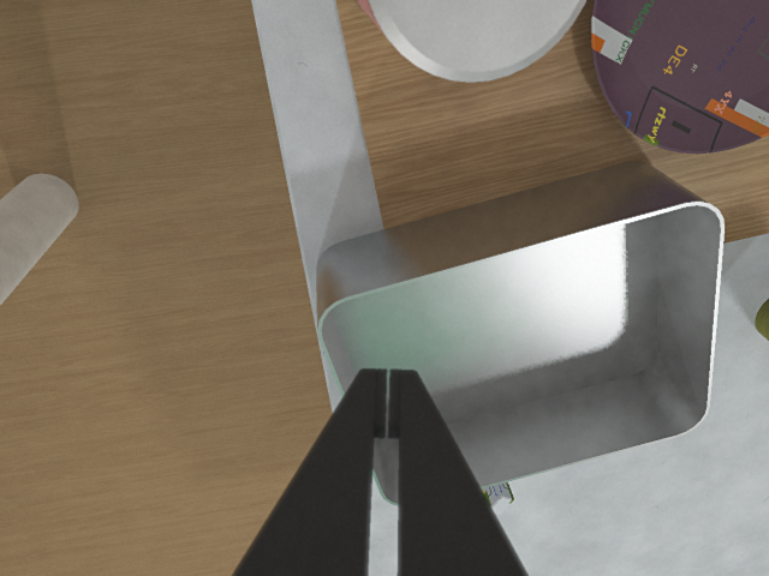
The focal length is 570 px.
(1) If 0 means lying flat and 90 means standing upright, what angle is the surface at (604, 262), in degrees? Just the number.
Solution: 0
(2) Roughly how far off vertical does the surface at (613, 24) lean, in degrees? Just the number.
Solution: 68
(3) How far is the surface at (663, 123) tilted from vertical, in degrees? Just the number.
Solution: 68
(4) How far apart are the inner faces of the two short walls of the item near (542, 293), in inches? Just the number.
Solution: 8.2
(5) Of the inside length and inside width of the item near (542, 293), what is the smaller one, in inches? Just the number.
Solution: 6.4
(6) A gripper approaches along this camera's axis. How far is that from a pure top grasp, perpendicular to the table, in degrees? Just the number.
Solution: 32
